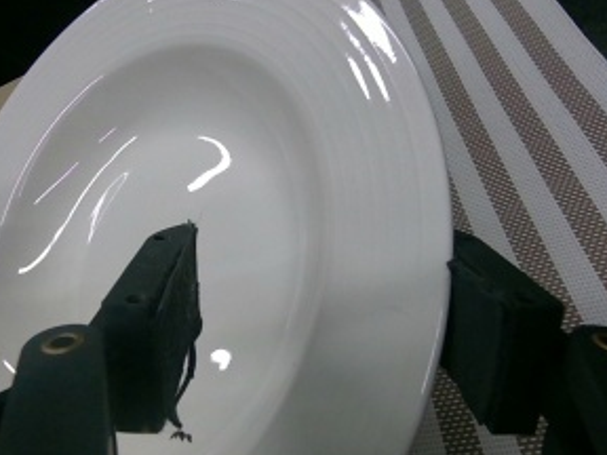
Give me the range from the camera to the spot at pixel (194, 127). Answer in cm. Don't use digits. Seventeen centimetres
Give me the depth of the plate at (243, 110). Answer in cm. Don't use digits. Fifteen centimetres
Can you tell how far the spot at pixel (123, 373) is from the camera? Answer in cm. Don't use digits. Seven centimetres
At what distance from the camera does the spot at pixel (357, 184) appear? Answer in cm. Don't use digits. Nine centimetres
